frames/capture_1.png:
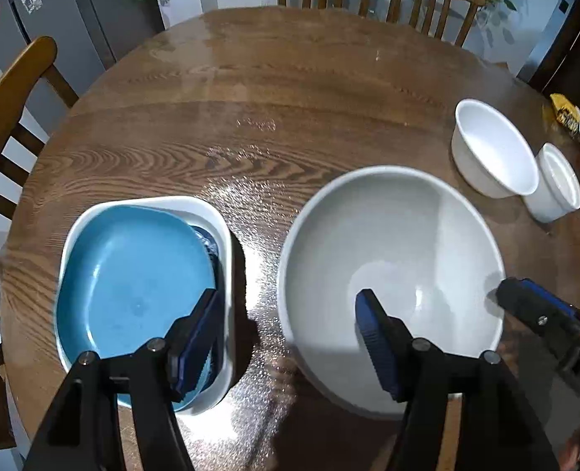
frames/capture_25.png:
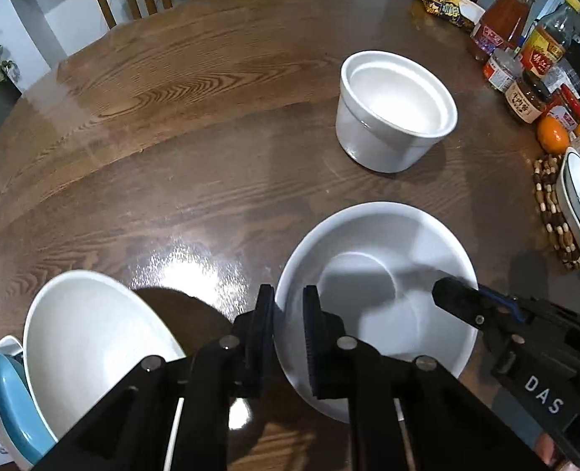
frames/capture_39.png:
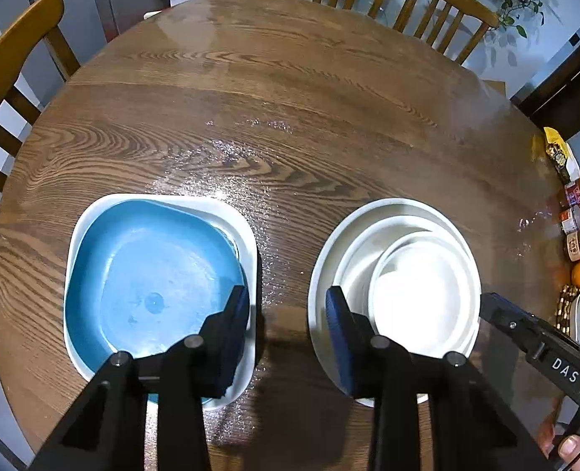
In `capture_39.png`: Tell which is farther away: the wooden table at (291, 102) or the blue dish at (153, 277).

The wooden table

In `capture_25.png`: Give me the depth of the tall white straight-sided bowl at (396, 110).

Around 0.150 m

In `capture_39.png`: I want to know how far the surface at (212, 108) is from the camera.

Around 0.218 m

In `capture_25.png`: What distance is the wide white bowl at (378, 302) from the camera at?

Around 0.144 m

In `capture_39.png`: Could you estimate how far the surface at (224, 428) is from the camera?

Around 0.146 m

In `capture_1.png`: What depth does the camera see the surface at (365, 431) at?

Around 0.132 m

